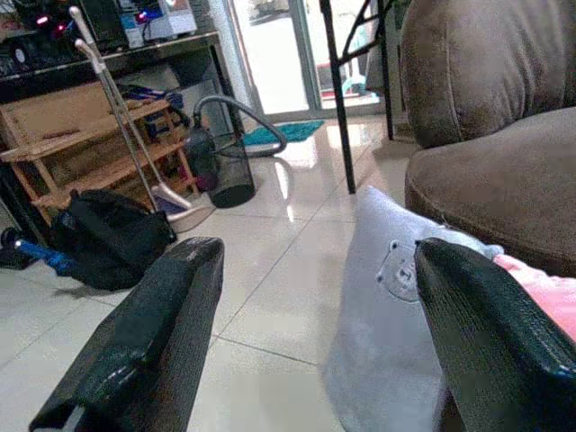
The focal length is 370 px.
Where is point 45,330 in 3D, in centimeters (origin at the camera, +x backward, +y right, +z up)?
(-108.6, -73.9, -33.6)

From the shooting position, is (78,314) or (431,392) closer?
(431,392)

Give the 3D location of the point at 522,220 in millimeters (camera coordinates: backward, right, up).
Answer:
(-444, 283, -2)

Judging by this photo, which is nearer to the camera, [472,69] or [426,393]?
[426,393]

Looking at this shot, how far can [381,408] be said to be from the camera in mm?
538

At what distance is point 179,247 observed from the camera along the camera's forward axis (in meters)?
0.088

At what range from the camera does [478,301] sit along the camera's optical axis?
2.81 inches

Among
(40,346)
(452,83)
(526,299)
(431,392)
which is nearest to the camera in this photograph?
(526,299)

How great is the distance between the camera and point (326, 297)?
0.931 metres

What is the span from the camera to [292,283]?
101.1 cm

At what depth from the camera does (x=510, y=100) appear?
2.226 ft

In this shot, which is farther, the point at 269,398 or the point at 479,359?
the point at 269,398

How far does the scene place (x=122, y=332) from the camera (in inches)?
2.41

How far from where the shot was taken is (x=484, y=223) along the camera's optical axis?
47.4 cm

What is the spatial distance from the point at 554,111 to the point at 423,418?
607 mm

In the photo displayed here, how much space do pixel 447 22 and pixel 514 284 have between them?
67.2 cm

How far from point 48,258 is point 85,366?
1277 mm

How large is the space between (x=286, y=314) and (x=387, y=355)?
0.433 meters

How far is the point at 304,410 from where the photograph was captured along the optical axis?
693 mm

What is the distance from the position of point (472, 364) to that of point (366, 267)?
0.472 m

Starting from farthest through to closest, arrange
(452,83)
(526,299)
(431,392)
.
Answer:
(452,83), (431,392), (526,299)

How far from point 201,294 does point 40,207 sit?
5.032 feet

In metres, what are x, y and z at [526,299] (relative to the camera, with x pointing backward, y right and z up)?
(-0.068, 0.044, -0.015)
